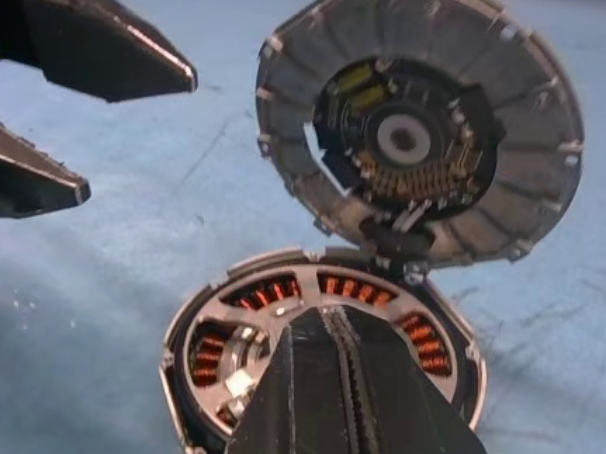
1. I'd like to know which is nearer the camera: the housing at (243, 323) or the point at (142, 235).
the housing at (243, 323)
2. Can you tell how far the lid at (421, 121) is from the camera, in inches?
6.2 inches
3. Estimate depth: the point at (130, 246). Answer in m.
0.247 meters
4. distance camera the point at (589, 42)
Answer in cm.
45.4 centimeters
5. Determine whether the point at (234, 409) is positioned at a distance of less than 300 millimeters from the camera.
yes
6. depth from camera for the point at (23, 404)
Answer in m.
0.185 meters
